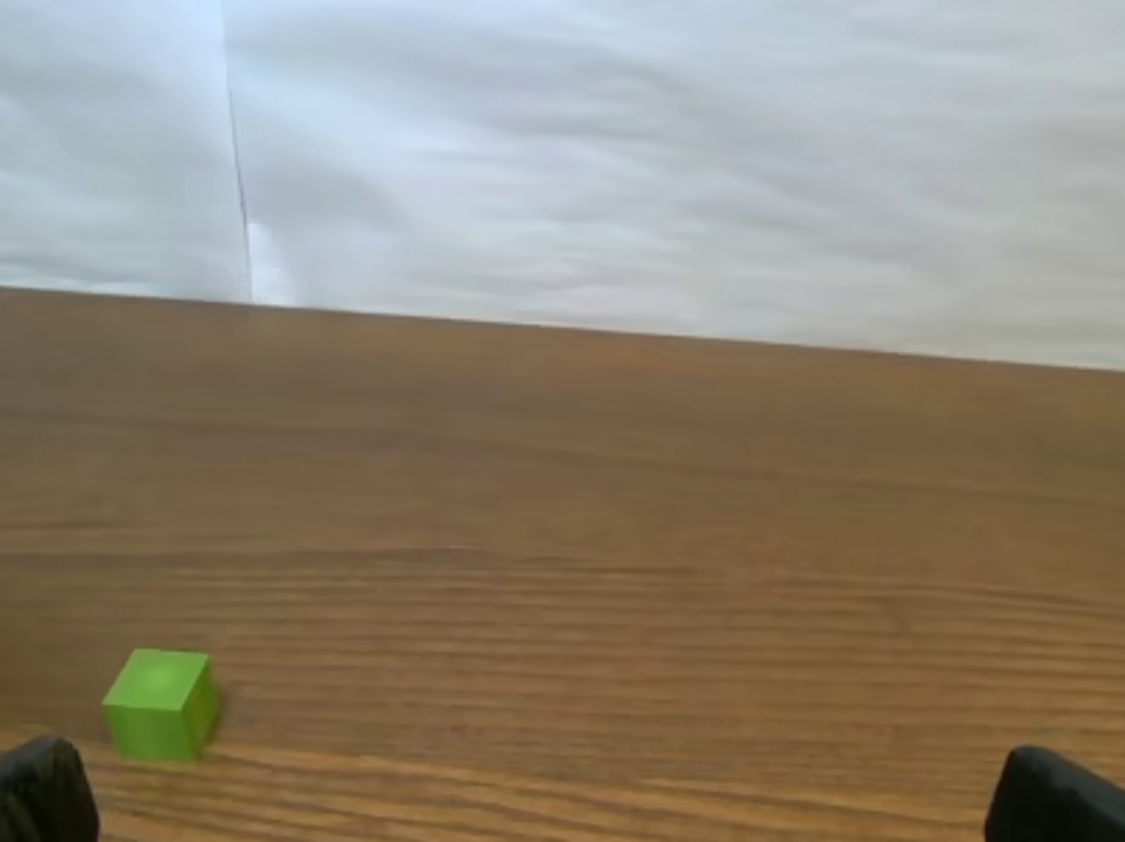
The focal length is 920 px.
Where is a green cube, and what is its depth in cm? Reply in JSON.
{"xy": [163, 689], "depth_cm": 30.7}
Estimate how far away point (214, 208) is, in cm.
60.6
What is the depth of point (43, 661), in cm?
34.6
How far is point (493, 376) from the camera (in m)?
0.57
